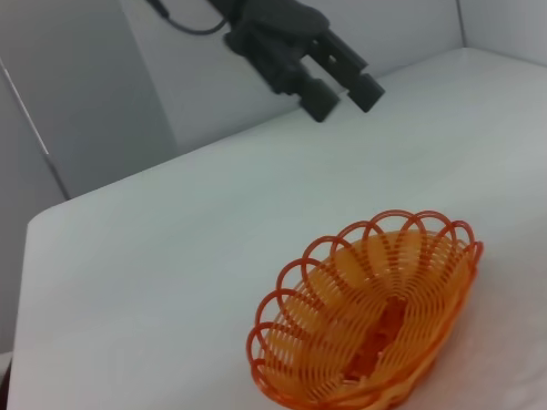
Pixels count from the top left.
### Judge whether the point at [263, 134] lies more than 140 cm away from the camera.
no

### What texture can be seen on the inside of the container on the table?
It has a woven, wicker-like texture made of thin strands.

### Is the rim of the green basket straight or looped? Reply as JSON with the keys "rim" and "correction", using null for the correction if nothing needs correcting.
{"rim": "looped", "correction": "The basket is orange, not green."}

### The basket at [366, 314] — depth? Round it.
The camera is separated from the basket at [366, 314] by 44 cm.

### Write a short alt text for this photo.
A dark gripper hovers above a white surface that holds an orange woven basket.

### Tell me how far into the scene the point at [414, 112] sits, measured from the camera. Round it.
The distance between the lens and the point at [414, 112] is 73 cm.

